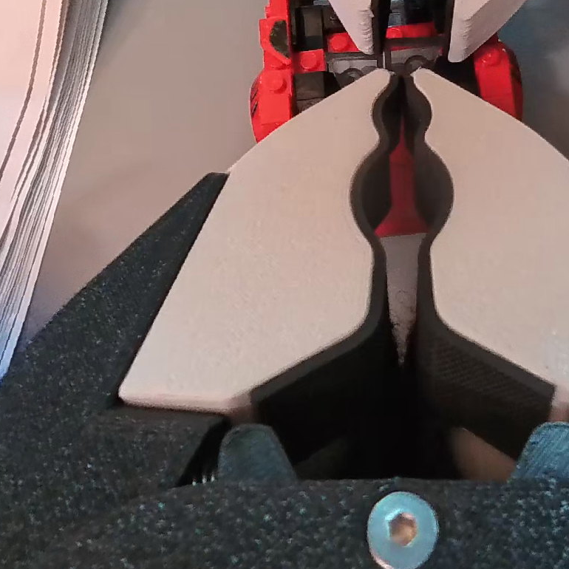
- camera to the spot at pixel (420,38) distance pls
Measure in inches.
- The distance from the camera to the spot at pixel (420,38) is 5.8 in.
- camera to the spot at pixel (8,286) distance pls
Measure in inches.
- The distance from the camera to the spot at pixel (8,286) is 7.6 in.
- camera to the spot at pixel (232,341) distance pls
Measure in inches.
- The distance from the camera to the spot at pixel (232,341) is 3.0 in.
- camera to the spot at pixel (185,404) distance pls
Measure in inches.
- The distance from the camera to the spot at pixel (185,404) is 2.9 in.
